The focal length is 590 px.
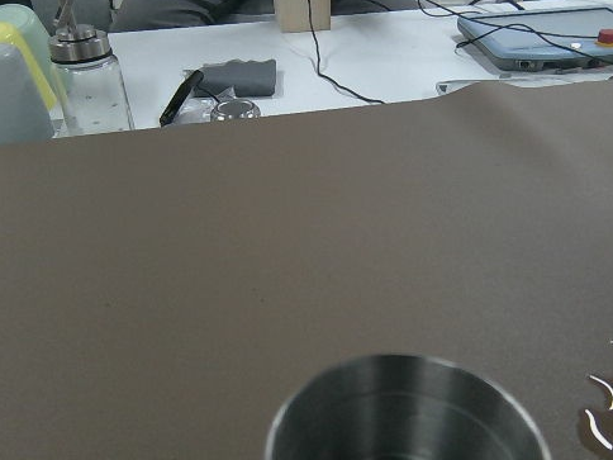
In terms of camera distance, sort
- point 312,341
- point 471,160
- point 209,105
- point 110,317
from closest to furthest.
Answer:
point 312,341 → point 110,317 → point 471,160 → point 209,105

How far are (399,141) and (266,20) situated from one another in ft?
2.853

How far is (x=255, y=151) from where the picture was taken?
46.9 cm

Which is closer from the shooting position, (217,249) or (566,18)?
(217,249)

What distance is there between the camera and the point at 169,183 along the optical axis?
1.419 ft

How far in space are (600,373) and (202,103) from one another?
0.637 meters

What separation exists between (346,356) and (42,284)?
18.1 cm

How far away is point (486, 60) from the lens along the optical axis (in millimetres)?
927

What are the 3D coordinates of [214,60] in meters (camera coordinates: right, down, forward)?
(-0.149, -0.277, 0.967)

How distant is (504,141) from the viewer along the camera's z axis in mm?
466

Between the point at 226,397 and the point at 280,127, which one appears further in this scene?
the point at 280,127

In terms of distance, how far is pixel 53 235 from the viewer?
15.12 inches

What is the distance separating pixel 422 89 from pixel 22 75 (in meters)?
0.518

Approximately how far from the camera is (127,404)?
272mm

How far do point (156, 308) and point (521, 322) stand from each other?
0.194m

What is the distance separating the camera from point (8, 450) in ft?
0.839

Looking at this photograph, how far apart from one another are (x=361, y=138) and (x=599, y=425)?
0.293 meters

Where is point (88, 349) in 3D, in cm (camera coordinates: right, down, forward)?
(-10.9, 5.9, 30.2)

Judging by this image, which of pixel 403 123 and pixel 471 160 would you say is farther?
pixel 403 123

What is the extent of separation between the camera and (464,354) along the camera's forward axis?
28.6cm

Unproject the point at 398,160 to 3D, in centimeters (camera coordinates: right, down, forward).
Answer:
(7.0, -5.4, 44.8)

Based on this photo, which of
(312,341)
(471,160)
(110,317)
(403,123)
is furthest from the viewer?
(403,123)

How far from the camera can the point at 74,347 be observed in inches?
11.93
